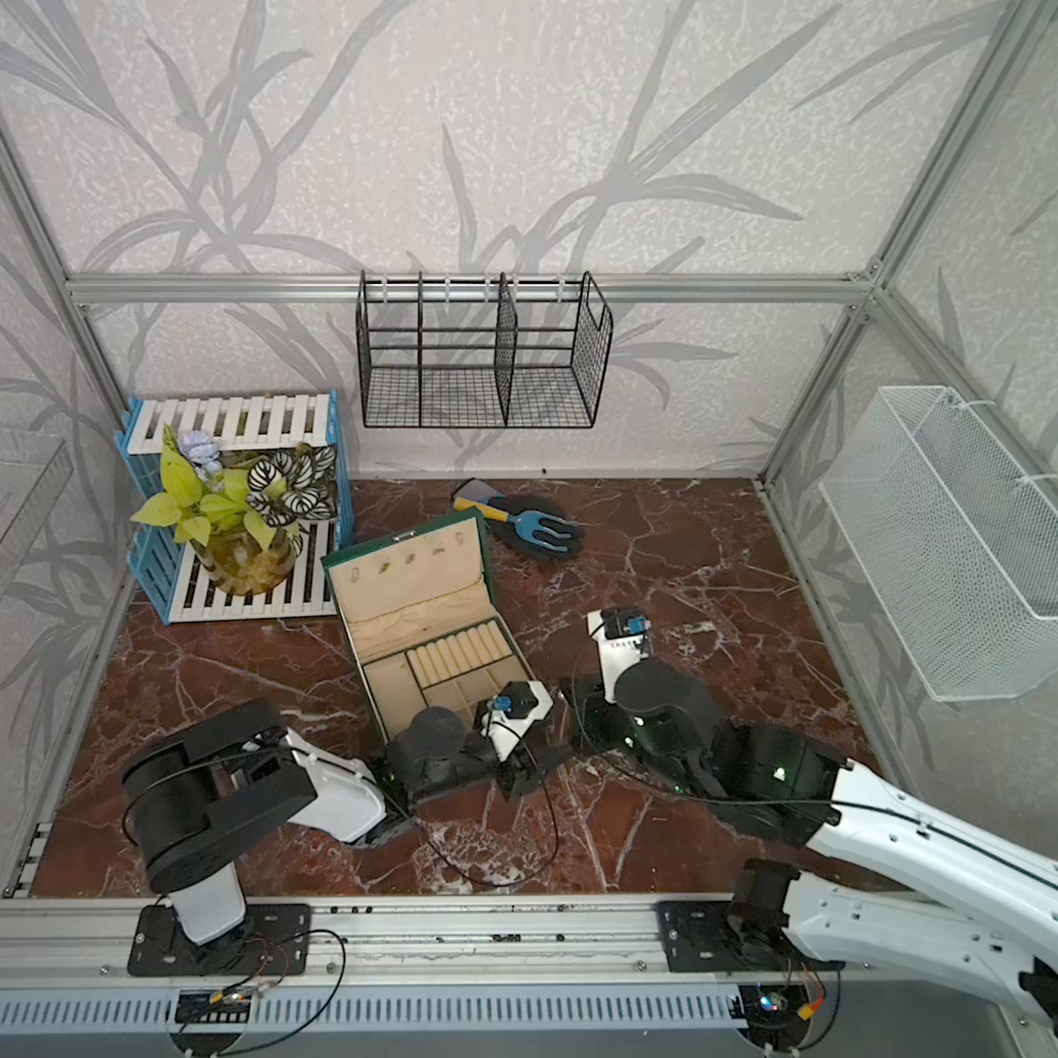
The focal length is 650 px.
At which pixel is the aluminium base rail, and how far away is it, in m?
(383, 977), 0.734 m
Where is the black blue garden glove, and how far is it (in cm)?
(473, 490), 119.8 cm
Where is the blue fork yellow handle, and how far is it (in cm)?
(529, 526), 112.0 cm
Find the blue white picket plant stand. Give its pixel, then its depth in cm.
(239, 506), 85.1 cm
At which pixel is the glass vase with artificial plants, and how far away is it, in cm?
(242, 514), 84.9 cm
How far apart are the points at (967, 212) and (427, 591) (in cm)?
84.9
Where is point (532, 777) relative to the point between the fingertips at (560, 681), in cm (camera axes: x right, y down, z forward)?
-3.5, 10.1, -2.2
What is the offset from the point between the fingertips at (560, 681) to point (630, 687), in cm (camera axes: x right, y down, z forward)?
2.3, -3.9, -18.9
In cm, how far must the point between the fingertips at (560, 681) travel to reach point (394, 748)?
20.9
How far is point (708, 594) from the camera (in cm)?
107.0
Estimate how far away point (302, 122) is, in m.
0.82
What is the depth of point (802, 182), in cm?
87.7
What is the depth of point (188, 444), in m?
0.87
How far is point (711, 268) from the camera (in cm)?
96.9
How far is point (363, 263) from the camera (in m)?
0.96
